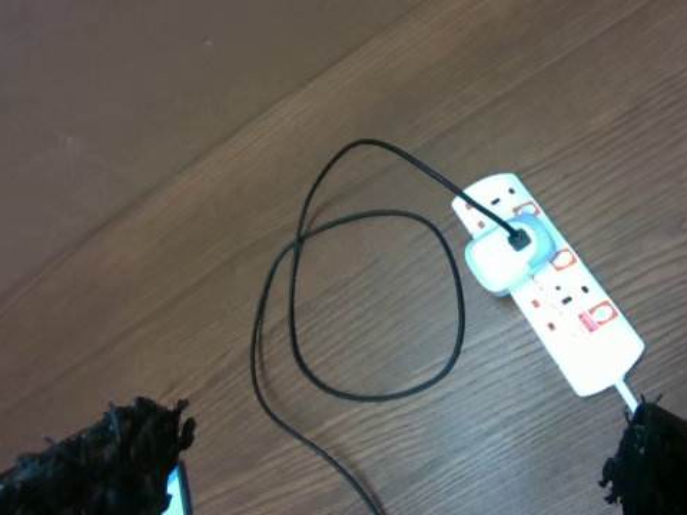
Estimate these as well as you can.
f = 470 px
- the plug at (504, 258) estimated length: 68 millimetres
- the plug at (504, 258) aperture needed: 49 millimetres
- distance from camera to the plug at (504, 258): 375 millimetres
